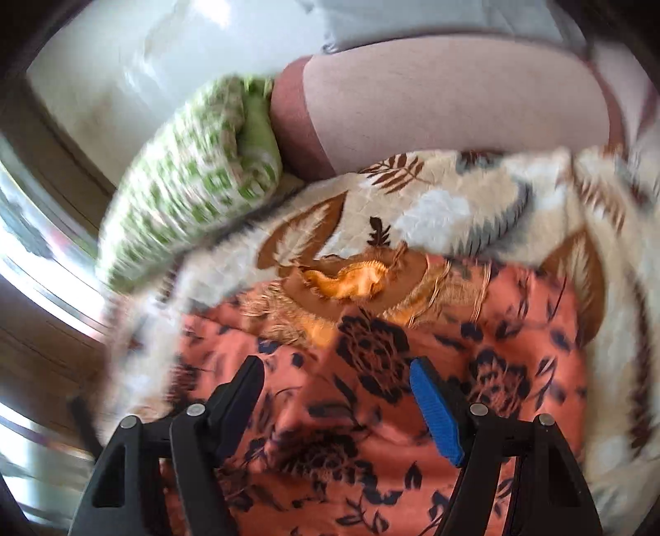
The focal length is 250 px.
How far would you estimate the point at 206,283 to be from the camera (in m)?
0.39

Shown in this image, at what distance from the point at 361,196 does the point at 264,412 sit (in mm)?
319

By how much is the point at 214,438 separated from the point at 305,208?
383 mm

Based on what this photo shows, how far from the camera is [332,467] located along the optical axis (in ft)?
0.62

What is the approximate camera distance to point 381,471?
174 millimetres

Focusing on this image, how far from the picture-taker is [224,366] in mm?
267

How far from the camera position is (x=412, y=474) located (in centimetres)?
16.4

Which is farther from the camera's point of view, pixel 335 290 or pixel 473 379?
pixel 335 290

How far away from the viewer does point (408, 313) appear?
9.65 inches

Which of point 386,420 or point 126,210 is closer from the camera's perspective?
point 386,420

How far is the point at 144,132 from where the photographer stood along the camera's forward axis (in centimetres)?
60.9

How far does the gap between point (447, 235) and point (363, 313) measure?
0.537 ft

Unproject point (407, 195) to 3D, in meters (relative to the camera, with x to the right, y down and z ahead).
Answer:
(0.105, -0.136, 0.335)

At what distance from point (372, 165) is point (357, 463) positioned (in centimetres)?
43.9

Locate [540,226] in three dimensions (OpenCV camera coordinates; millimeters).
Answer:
(256, -78, 229)

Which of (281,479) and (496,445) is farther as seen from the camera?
(281,479)

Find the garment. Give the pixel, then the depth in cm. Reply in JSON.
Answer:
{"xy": [413, 433], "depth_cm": 17.3}

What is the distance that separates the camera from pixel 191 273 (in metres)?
0.42
